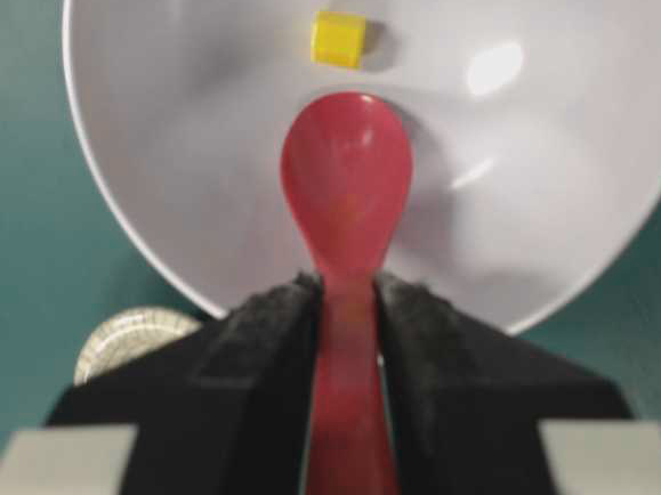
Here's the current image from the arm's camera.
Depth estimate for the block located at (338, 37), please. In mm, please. 224 mm
